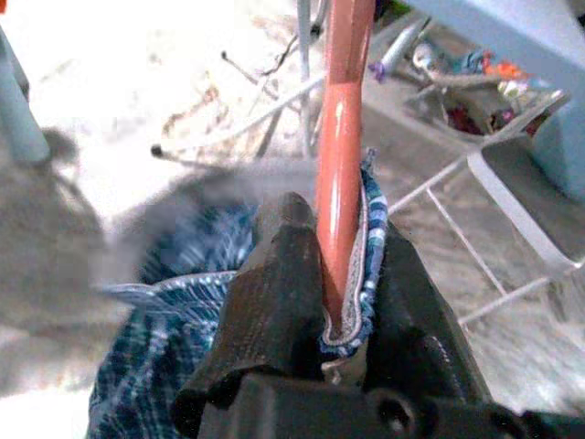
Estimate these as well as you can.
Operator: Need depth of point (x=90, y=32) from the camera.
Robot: Around 115.8 cm.
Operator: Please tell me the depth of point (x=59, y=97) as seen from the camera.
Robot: Around 100.0 cm.
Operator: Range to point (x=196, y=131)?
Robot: Around 111.2 cm.
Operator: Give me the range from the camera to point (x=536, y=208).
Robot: Around 87.8 cm.
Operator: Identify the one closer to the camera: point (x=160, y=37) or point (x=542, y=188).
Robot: Point (x=542, y=188).
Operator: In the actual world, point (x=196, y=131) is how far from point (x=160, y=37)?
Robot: Around 41.4 cm.
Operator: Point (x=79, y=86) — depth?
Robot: Around 104.1 cm.
